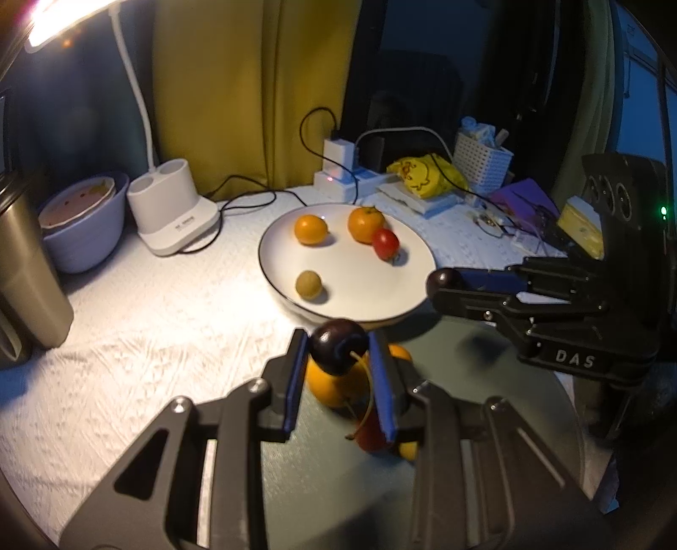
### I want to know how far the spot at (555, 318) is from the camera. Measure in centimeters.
Roughly 9.1 centimeters.

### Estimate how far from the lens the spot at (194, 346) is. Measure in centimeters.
18.2 centimeters.

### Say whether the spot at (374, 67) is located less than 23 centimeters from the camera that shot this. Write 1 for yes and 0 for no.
0

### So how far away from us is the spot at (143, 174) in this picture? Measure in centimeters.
The depth is 24.3 centimeters.

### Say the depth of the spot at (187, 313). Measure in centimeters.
Roughly 20.4 centimeters.

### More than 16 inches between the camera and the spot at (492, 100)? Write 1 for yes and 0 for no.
1

